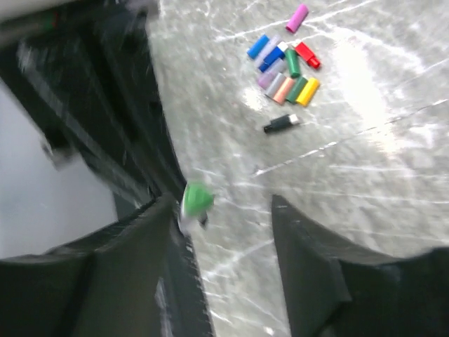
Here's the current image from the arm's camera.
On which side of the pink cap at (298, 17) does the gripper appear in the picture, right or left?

Left

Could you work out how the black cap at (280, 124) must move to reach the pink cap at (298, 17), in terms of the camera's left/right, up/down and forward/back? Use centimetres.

2.2cm to the right, 12.7cm up and 0.5cm forward

